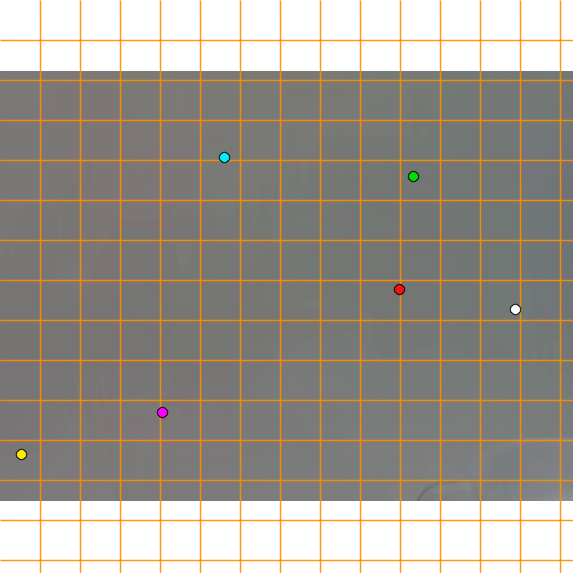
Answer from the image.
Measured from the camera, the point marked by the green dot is 0.38 m away.
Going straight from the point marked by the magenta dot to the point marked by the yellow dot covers 0.10 m.
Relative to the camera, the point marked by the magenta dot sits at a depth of 0.41 m.
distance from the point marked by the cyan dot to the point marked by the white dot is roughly 0.24 m
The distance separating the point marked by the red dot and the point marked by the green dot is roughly 0.08 m.
